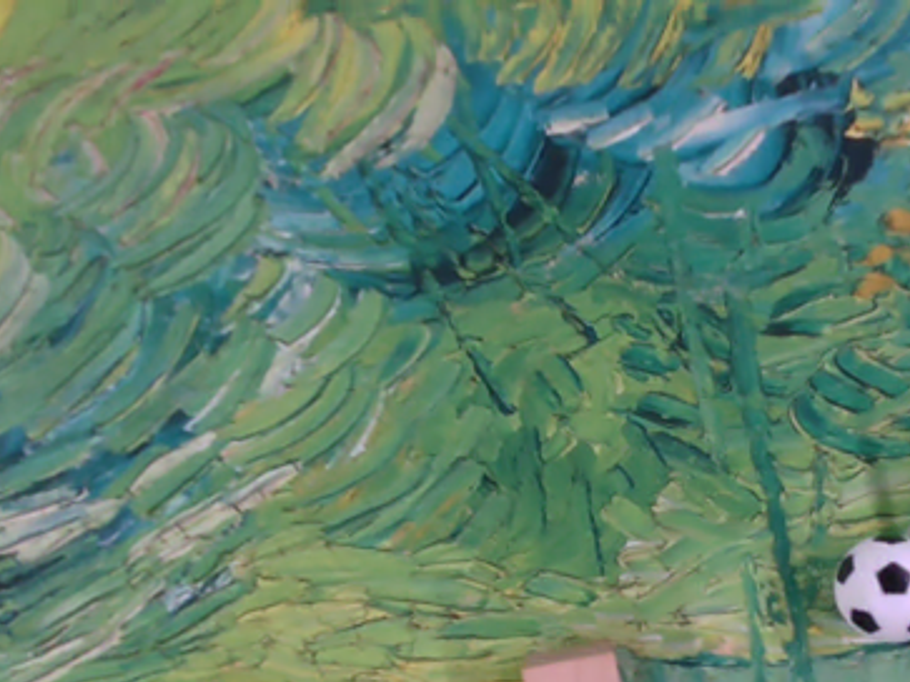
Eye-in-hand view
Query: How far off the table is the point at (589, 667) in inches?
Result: 1
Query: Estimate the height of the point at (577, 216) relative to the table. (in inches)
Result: 0
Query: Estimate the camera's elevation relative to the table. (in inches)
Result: 15
